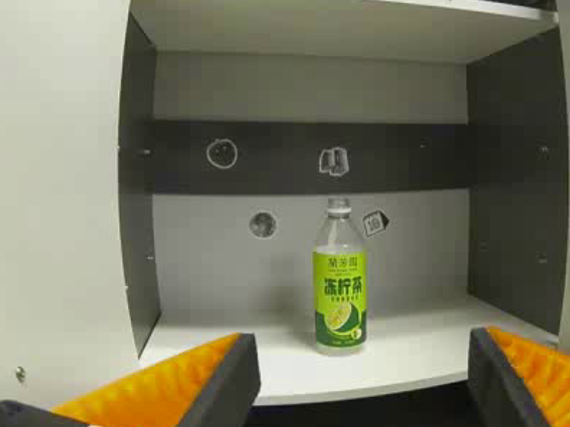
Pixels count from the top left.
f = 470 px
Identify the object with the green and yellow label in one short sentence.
It is a clear plastic drink bottle.
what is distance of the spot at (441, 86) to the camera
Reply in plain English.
In camera coordinates, the spot at (441, 86) has a depth of 67.8 cm.
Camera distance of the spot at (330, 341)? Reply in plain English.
The camera is separated from the spot at (330, 341) by 54.8 cm.
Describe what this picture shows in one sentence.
A gripper with orange-lined fingers faces an open shelf compartment holding a clear bottle with a green label, with a dark band and a few stickers on the back wall.
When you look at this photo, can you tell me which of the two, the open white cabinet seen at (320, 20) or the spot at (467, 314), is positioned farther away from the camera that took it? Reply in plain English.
Depth comparison of the open white cabinet seen at (320, 20) and the spot at (467, 314): the farther is the spot at (467, 314).
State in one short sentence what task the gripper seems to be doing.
The gripper seems to be reaching into a shelf to pick up a bottle.
